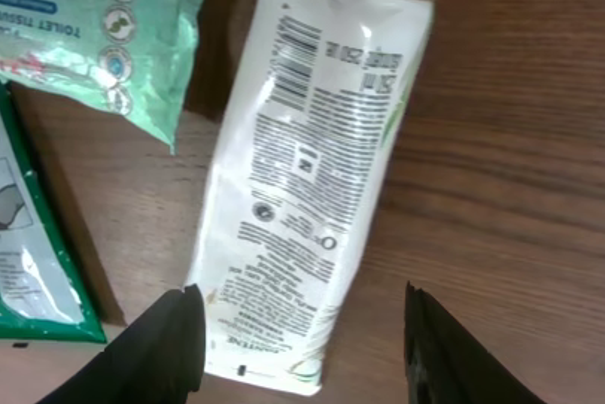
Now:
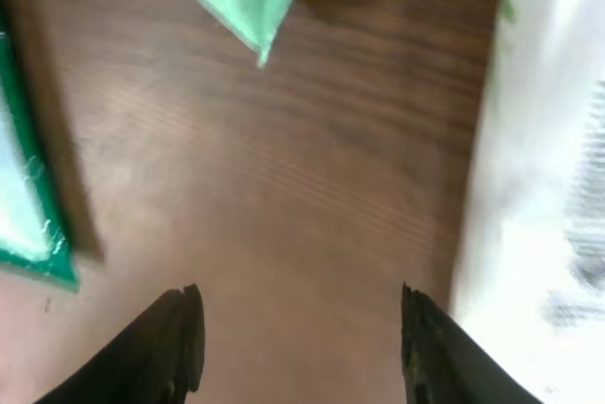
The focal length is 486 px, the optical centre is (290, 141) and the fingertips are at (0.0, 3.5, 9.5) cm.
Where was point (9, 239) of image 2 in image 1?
[56, 314]
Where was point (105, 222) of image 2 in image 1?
[118, 288]
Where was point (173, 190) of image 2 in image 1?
[156, 250]
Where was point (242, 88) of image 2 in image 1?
[180, 172]
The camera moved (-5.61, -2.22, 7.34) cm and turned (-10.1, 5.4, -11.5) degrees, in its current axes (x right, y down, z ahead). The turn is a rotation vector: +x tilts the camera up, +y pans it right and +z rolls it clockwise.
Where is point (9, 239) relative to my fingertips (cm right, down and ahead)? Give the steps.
In image 1: (56, 314)
Lens distortion: small
Without the rotation = (56, 314) rotated by (10.1, -5.4, 11.5) degrees = (-15, 175)
Parallax in y = 175 - 239 = -64 px
Pixels from centre = 175 - 141 = 34 px
Depth = (focal length * move down - pixels from centre * move ahead) / parallax = (486 * (-2.22) - 34 * 7.34) / (-64) = (-1078.92 - 249.56) / (-64) = -1328.48 / (-64) = 20.8 cm
Right of the camera ~ -12.2 cm
Down from the camera ~ 4.2 cm
From the fingertips = (right, down, depth) - fingertips = (-12.2, 4.2, 20.8) - (0.0, 3.5, 9.5) = (-12.2, 0.7, 11.3) cm
Between the fingers? no
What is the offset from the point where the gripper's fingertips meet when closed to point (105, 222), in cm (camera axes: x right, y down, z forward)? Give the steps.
In image 1: (118, 288)
Lens distortion: small
Without the rotation = (118, 288) rotated by (10.1, -5.4, 11.5) degrees = (53, 161)
Parallax in y = 161 - 222 = -61 px
Pixels from centre = 161 - 141 = 20 px
Depth = (focal length * move down - pixels from centre * move ahead) / parallax = (486 * (-2.22) - 20 * 7.34) / (-61) = (-1078.92 - 146.8) / (-61) = -1225.72 / (-61) = 20.1 cm
Right of the camera = (x - centre x) * depth / focal length = (105 - 290) * 20.1 / 486 = -7.7 cm
Down from the camera = (y - centre y) * depth / focal length = (222 - 141) * 20.1 / 486 = 3.4 cm
From the fingertips = (right, down, depth) - fingertips = (-7.7, 3.4, 20.1) - (0.0, 3.5, 9.5) = (-7.7, -0.1, 10.6) cm
Between the fingers? no
